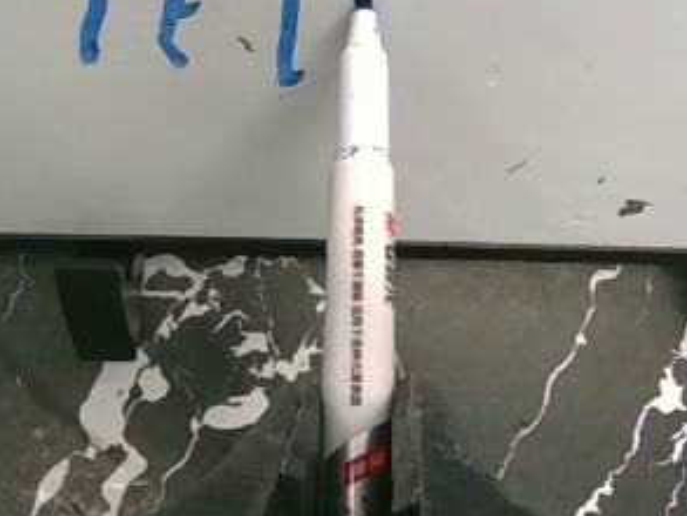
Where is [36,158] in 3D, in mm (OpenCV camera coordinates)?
(-59, -19, 201)

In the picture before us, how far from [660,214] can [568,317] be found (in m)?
0.047

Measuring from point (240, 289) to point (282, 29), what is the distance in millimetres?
88

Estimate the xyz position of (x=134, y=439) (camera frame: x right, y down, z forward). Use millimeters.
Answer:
(-50, 44, 247)

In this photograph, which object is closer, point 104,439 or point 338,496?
point 338,496

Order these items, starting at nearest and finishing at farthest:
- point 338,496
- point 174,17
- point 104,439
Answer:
1. point 338,496
2. point 174,17
3. point 104,439

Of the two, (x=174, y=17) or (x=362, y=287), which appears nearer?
(x=362, y=287)

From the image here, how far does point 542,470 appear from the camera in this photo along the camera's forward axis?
10.14 inches

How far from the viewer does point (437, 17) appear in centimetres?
17.5

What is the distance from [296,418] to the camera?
0.418 feet

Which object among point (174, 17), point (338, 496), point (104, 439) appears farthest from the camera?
point (104, 439)

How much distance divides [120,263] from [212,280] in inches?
1.49

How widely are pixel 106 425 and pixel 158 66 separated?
0.101 m

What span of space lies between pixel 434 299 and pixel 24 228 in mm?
98

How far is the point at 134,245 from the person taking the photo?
224 mm

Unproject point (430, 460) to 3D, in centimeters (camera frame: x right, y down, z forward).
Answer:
(0.9, 2.2, 10.8)

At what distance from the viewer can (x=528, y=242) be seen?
0.228m

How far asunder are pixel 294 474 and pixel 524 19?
99 mm

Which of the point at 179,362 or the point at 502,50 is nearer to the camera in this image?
the point at 502,50

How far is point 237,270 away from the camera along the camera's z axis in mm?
250

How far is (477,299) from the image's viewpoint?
0.256 meters

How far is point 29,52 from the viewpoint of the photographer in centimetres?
17.9

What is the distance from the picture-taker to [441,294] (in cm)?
25.5
